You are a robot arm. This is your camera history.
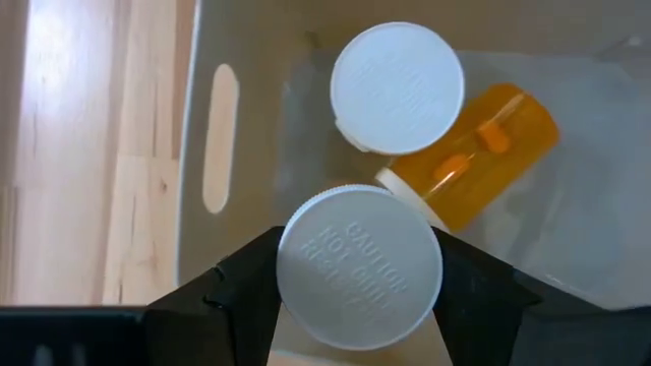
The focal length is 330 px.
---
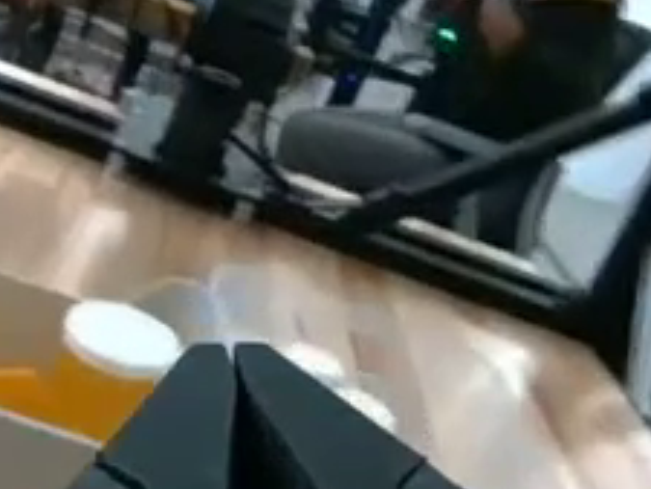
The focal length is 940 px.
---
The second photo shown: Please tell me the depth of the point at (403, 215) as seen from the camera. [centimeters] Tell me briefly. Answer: Maybe 79.6 cm.
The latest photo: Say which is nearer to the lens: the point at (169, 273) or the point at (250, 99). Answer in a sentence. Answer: The point at (169, 273) is in front.
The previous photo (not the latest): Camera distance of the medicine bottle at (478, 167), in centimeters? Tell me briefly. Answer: 13.8 cm or so.
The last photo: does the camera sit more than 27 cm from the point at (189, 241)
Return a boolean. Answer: True
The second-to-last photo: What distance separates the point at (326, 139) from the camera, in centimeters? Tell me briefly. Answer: About 18.8 cm.
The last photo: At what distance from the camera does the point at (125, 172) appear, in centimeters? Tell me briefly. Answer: Estimated at 74.3 cm.
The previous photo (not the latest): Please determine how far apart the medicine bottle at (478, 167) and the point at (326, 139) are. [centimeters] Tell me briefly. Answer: Best guess: 8.4 cm.
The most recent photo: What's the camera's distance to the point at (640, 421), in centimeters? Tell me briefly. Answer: Depth: 73.0 cm.
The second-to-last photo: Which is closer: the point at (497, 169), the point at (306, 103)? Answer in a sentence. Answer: That's the point at (497, 169).
